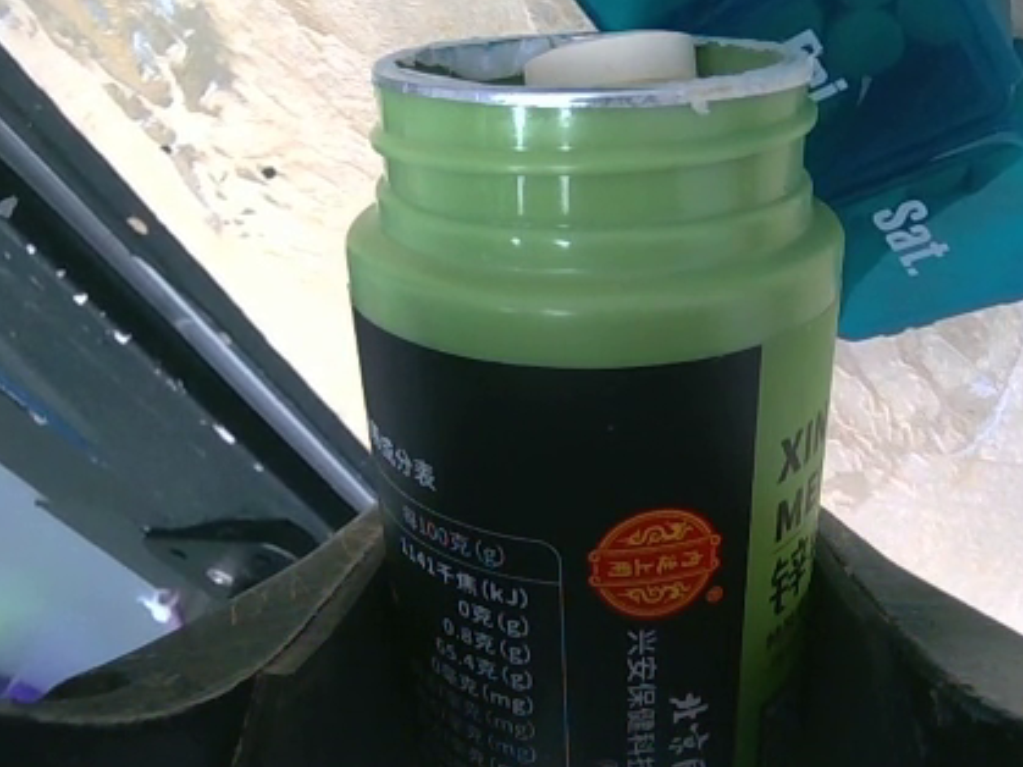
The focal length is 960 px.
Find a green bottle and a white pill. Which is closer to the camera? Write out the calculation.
Green bottle: at (599, 272), depth: about 8.0 cm
White pill: at (648, 54), depth: about 10.1 cm
Comparison: 8.0 < 10.1
Closer: green bottle
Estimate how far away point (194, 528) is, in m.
0.325
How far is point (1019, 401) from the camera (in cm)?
18.2
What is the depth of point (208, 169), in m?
0.189
